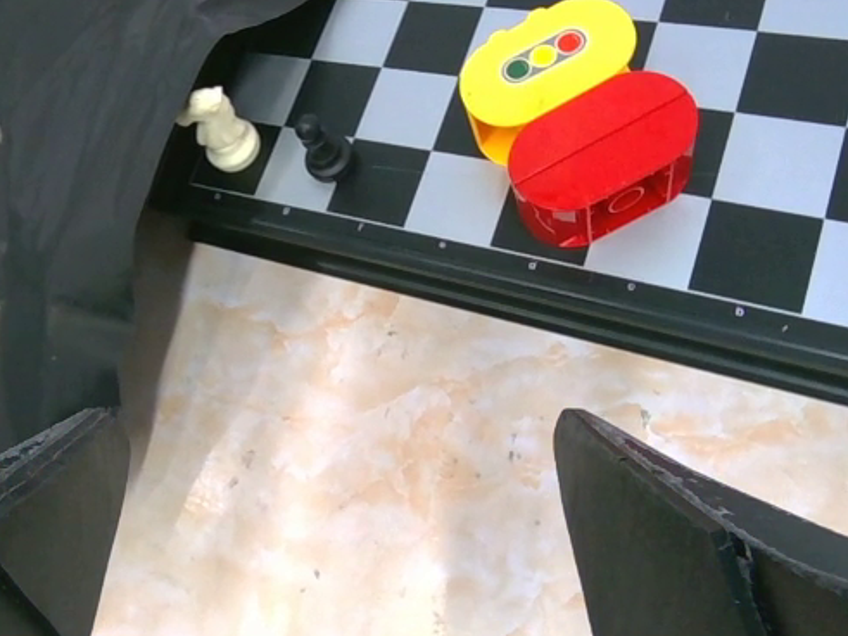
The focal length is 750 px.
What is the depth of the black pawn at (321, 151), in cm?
30.7
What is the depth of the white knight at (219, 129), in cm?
32.6
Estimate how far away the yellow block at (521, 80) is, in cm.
26.3
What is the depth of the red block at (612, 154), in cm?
24.0
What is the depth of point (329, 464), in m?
0.318
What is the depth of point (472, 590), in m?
0.285
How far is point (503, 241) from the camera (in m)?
0.283
